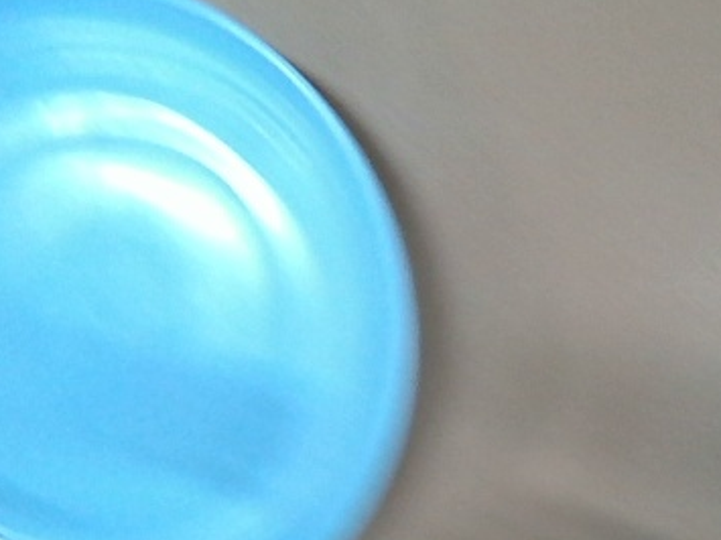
**how far apart the point at 429,398 and the point at 61,350
Report lengths in meters. Reply in plain English.**
Close to 0.115 m.

**Could you estimate how far the point at 429,398 is from the camera? Report lengths in meters. Reply in plain English.**
0.247 m, roughly.

**Give the depth of the point at 608,57 relative to the camera. Report lengths in meters. Reply in plain English.**
It's about 0.236 m away.

**What is the distance between the camera and the point at 348,342? Report lengths in meters. Reply in plain English.**
The depth is 0.240 m.

**camera to the point at 334,45 distance pls
Report lengths in meters. Reply in plain English.**
It's about 0.250 m away.

**From the viewpoint of this shot, is the point at 11,433 under 0.6 m away? Write 1 for yes and 0 for no.**
1

**Depth to the point at 260,260, please. Report lengths in meters. Reply in plain English.**
0.249 m, roughly.

**What's the distance from my viewpoint to the point at 61,350? Report lengths in meters. Reply in plain English.**
Somewhere near 0.259 m.

